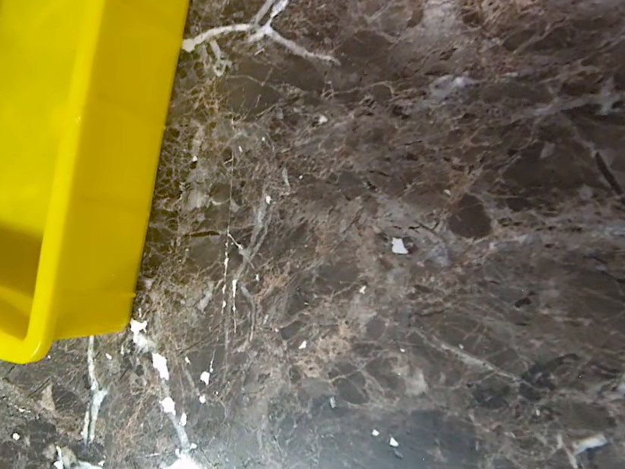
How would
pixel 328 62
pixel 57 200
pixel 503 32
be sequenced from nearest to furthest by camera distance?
pixel 57 200, pixel 503 32, pixel 328 62

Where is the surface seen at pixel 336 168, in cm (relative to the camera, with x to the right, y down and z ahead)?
(0.9, -2.9, 25.1)

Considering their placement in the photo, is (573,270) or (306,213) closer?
(573,270)

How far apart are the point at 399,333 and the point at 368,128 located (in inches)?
3.47

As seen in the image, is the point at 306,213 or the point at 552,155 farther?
the point at 306,213

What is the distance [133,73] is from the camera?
24.4 cm

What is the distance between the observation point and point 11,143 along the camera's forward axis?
12.33 inches

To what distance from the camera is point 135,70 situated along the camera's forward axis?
0.244m

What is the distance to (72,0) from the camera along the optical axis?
0.308 meters

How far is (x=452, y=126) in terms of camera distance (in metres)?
0.238

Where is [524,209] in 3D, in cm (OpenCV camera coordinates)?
(8.1, -1.0, 22.7)

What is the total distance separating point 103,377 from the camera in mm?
280

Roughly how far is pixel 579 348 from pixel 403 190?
8.6cm

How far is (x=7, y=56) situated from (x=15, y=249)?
0.418 feet

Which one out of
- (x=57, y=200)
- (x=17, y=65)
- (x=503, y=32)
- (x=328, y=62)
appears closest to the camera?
(x=57, y=200)

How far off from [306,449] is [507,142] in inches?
6.02

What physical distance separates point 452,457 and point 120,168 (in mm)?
192

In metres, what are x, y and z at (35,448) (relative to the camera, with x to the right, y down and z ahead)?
(-0.172, 0.124, 0.291)

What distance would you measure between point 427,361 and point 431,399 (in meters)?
0.014

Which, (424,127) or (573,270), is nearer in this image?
(573,270)

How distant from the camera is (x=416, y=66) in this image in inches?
9.62

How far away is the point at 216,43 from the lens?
0.910ft

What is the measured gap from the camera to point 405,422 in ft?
0.762
